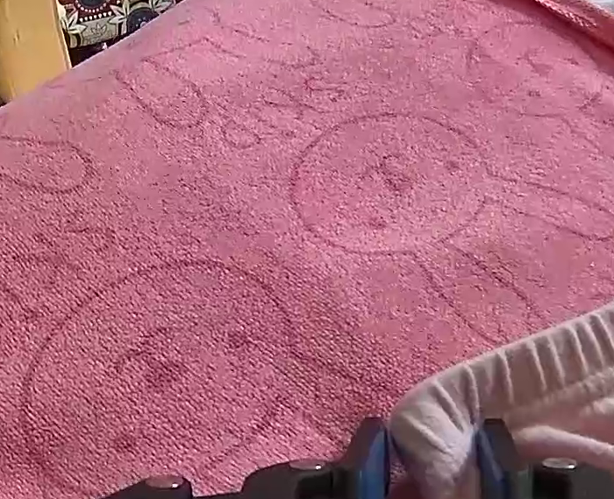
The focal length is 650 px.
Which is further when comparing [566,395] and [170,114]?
[170,114]

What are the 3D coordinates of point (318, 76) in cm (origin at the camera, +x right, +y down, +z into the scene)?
(0.3, -6.5, 24.1)

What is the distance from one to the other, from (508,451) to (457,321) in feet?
0.238

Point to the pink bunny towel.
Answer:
(166, 204)

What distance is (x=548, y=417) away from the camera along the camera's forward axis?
14.8 centimetres

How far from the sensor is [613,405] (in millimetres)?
148

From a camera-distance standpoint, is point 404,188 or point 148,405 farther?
point 404,188

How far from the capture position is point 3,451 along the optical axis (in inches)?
5.79

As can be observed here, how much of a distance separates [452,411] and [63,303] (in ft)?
0.348

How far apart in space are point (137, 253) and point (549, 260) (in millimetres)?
126

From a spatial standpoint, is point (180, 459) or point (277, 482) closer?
point (277, 482)

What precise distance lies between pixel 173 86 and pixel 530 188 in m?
0.130

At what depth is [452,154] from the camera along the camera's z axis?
22.9cm

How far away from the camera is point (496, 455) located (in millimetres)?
110

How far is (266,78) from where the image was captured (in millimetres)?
235

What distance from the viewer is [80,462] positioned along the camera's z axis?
14.9 cm

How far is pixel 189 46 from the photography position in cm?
24.3

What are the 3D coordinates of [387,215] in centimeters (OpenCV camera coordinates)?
(2.5, -1.1, 20.7)
